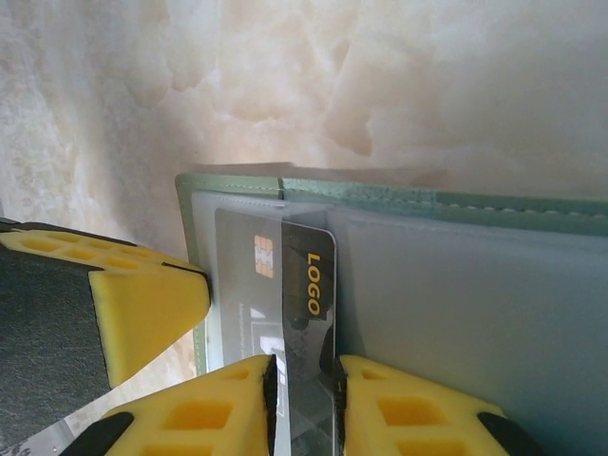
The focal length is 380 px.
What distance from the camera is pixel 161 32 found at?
0.131 meters

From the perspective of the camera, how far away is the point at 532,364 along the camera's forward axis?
0.209 ft

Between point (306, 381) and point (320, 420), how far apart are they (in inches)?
0.42

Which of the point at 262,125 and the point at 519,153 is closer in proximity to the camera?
the point at 519,153

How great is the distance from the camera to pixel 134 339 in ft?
0.358

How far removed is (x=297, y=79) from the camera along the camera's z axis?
9.2 centimetres

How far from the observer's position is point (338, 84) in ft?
0.277

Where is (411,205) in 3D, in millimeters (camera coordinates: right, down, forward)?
(22, -5, 77)

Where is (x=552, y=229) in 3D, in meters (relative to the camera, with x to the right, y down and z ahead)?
(0.040, 0.000, 0.060)

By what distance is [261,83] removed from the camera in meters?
0.101

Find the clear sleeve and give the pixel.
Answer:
(456, 304)

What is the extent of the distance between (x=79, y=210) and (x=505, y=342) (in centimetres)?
26.1

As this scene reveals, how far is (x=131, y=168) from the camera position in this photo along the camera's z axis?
0.174m

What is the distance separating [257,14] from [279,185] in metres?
0.045

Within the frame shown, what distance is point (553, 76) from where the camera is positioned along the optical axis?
5.7cm

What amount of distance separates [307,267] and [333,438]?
1.80 inches

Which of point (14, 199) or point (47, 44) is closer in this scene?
point (47, 44)

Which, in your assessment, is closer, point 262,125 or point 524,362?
point 524,362

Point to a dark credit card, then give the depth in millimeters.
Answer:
(311,275), 94 millimeters
